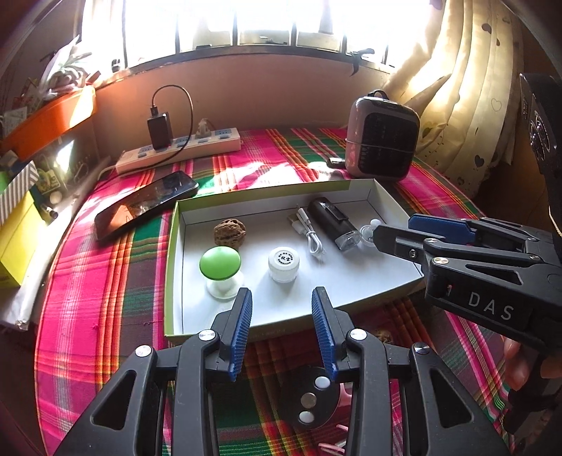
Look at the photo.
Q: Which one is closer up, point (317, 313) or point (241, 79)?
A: Point (317, 313)
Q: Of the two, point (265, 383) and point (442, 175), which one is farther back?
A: Point (442, 175)
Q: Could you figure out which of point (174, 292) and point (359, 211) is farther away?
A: Point (359, 211)
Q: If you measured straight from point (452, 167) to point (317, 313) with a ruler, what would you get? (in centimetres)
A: About 79.8 centimetres
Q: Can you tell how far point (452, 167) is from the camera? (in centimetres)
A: About 55.6 centimetres
